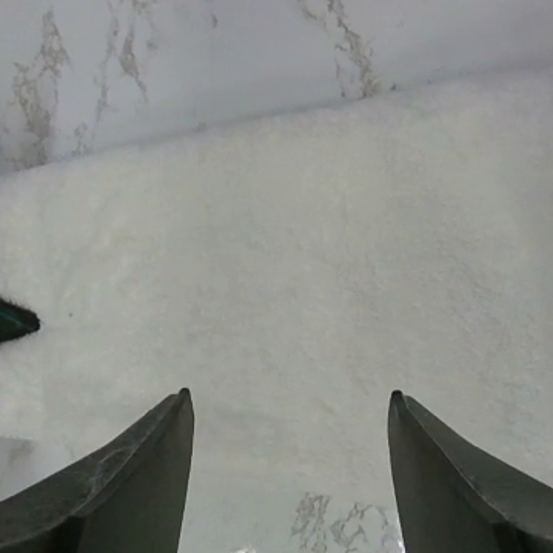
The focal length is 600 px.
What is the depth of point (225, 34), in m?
0.36
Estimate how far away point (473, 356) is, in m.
0.27
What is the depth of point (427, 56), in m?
0.29
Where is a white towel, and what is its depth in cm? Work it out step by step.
Location: (301, 265)
Opposite edges: (289, 480), (291, 114)
Span in the image = √((291 − 289)² + (480 − 114)²) = 366 px
Actual span ≈ 19.2 cm
Distance from the camera = focal length × actual span / span in the image = 600 × 19.2 / 366 = 31.5 cm
